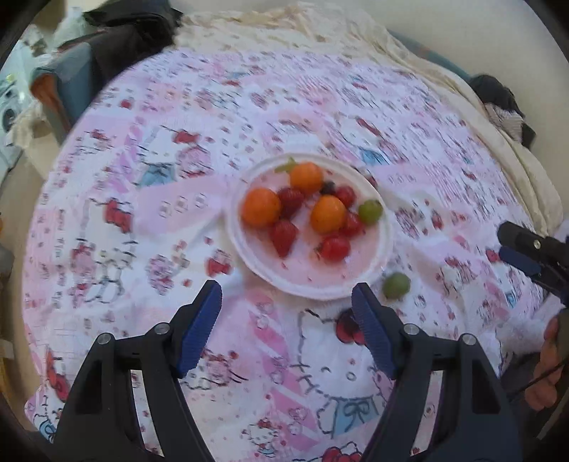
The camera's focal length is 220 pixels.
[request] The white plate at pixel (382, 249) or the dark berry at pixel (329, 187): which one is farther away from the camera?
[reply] dark berry
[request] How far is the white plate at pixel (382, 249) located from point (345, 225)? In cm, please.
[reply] 5.4
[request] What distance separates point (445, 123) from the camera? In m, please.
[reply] 0.498
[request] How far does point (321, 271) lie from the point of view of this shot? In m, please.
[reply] 0.233
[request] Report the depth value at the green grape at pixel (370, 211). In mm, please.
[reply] 251
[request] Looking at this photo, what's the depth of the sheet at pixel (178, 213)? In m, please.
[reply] 0.226
